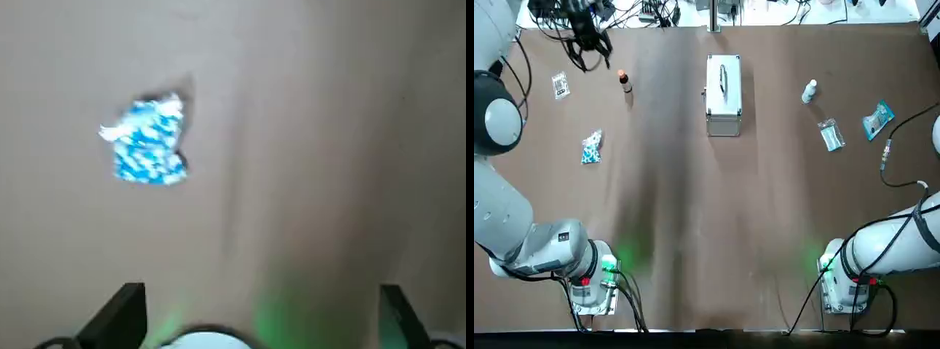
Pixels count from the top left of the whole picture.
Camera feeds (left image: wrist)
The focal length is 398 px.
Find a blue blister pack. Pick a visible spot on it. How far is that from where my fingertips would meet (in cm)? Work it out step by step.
Where the fingertips would meet: at (264, 290), depth ≈ 15.6 cm
Blue blister pack: at (149, 142), depth ≈ 44.8 cm
Forward = object depth - fingertip depth = 44.8 - 15.6 = 29.2 cm
Right of the fingertips ≈ -14.6 cm
Down from the fingertips ≈ -7.3 cm
Total distance = √(forward² + right² + down²) = √(29.2² + (-14.6)² + (-7.3)²) = 33.5 cm
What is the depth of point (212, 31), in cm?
39.5
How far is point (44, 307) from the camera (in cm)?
63.3
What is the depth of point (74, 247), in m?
0.561
